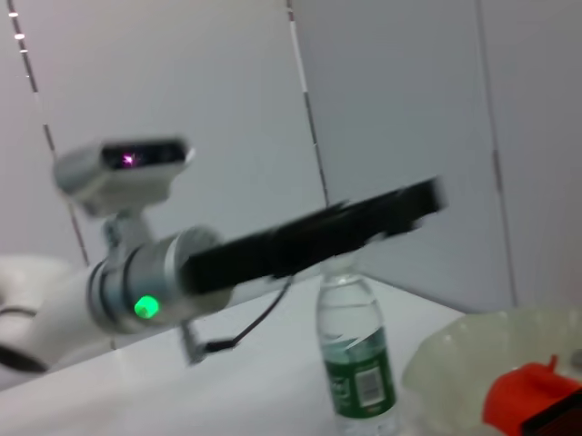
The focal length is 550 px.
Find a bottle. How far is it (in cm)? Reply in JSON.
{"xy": [350, 324], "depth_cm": 46.5}
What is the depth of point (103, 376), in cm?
75.5
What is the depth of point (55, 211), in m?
0.79
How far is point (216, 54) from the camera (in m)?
0.86
